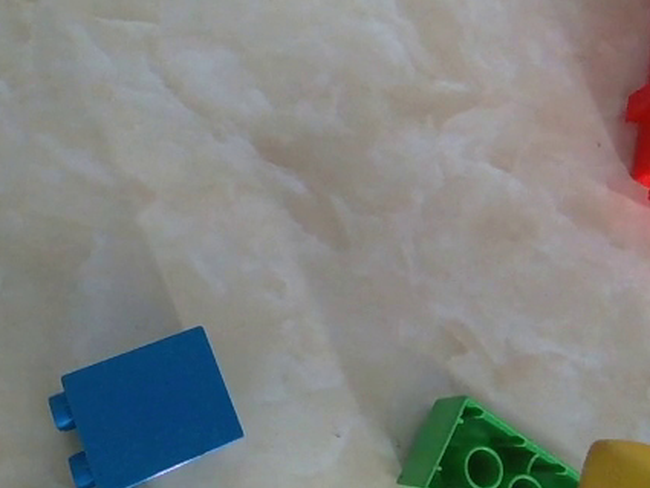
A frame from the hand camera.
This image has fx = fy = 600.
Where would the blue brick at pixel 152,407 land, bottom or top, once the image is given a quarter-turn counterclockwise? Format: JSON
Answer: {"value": "bottom"}
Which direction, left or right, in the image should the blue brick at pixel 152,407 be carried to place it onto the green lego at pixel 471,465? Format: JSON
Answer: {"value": "right"}
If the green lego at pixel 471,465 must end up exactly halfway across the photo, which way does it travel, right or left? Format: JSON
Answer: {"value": "left"}
